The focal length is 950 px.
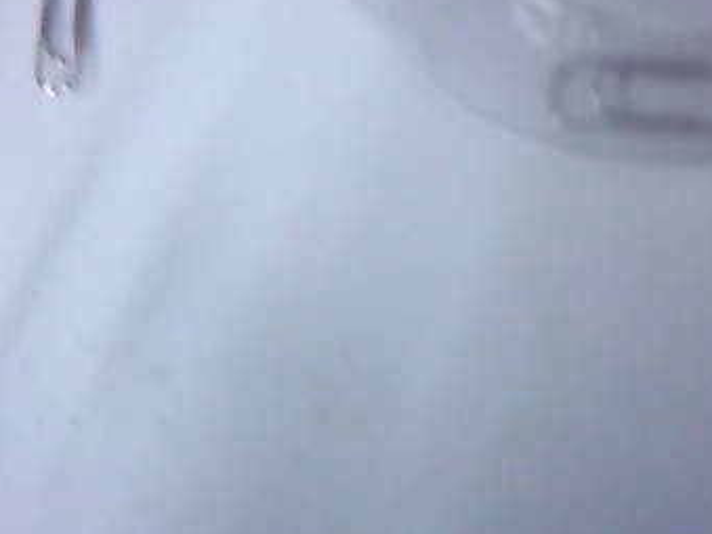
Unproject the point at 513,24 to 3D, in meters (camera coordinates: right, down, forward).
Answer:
(0.020, -0.031, 0.124)

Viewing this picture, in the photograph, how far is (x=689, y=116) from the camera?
112 mm

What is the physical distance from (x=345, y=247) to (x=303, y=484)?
3.2 cm

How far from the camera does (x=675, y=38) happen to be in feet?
0.375

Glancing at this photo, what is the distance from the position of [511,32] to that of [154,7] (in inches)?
2.30

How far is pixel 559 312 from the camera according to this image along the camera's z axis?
0.115 meters

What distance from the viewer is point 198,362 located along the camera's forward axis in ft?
0.446

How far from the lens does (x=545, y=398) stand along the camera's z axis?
4.46 inches

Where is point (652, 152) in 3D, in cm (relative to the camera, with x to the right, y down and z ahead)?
(3.6, -1.4, 11.4)

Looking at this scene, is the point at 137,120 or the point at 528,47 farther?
the point at 137,120

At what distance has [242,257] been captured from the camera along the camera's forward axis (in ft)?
0.447

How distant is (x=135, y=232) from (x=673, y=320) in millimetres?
79

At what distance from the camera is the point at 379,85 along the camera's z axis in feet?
0.433

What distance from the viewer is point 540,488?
111 millimetres

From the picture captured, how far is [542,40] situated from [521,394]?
0.045 m

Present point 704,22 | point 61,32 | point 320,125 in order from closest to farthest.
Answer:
point 704,22 < point 320,125 < point 61,32

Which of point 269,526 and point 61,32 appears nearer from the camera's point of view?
point 269,526

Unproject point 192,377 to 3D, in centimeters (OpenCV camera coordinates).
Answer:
(-2.3, 1.6, 13.6)

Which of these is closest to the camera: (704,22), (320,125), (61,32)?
(704,22)

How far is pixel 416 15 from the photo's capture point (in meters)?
0.131

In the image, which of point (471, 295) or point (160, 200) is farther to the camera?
point (160, 200)

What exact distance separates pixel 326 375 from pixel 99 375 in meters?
0.037

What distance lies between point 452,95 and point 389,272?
0.081 ft
